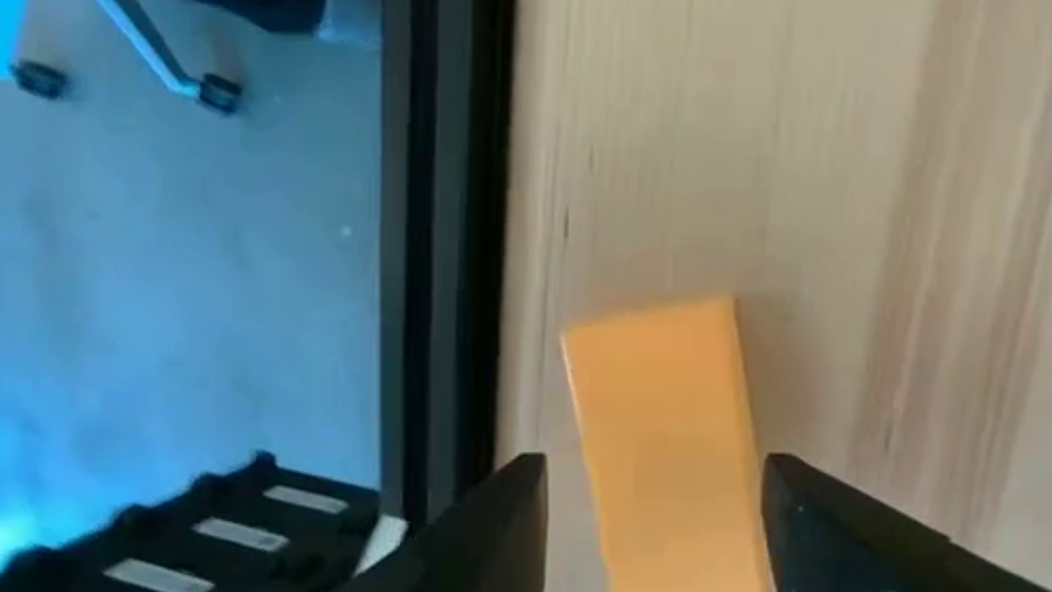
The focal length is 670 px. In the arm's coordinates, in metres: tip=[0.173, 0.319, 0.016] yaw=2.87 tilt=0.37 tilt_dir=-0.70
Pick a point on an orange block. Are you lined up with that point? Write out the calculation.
Orange block: pixel (661, 467)
Spot straight below the gripper: (677, 461)
Offset right in the picture: about -0.003 m
Offset up in the picture: about -0.002 m
Picture right, in the arm's axes = (cos(yaw), sin(yaw)) = (cos(2.87), sin(2.87)) = (-0.963, 0.268)
Picture up, in the arm's axes = (-sin(yaw), cos(yaw)) = (-0.268, -0.963)
Move = offset right * picture right + offset up * picture up = -0.003 * (-0.963, 0.268) + (-0.002) * (-0.268, -0.963) = (0.003, 0.001) m
New position = tip + move = (0.173, 0.319) + (0.003, 0.001) = (0.176, 0.320) m
Length of the move = sqrt(0.003^2 + 0.001^2) = 0.003 m
Lined up (within 0.02 m)? 0.003 < 0.02, so yes
